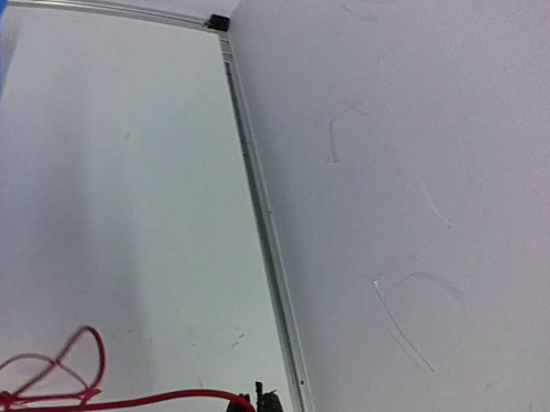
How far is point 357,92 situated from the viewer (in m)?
0.347

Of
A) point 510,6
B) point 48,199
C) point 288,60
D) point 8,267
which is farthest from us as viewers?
point 288,60

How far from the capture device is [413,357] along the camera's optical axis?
0.944 feet

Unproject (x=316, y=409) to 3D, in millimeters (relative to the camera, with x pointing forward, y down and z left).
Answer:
(365, 215, -46)

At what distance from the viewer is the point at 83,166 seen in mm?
338

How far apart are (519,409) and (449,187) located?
0.574 feet

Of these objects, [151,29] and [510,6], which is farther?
[151,29]

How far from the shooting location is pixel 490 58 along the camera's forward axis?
23.6cm

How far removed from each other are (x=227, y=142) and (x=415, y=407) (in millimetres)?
344

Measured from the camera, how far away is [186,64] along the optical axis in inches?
18.16

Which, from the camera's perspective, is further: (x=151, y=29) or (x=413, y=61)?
(x=151, y=29)

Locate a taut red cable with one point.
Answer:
(152, 399)

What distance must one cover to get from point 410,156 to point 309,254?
0.504 feet

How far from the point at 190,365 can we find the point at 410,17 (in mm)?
365

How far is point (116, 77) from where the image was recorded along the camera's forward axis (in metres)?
0.397

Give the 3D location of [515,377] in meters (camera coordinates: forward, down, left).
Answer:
(0.215, 0.118, -0.172)

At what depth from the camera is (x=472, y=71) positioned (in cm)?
25.0

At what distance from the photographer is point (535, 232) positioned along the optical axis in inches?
8.43
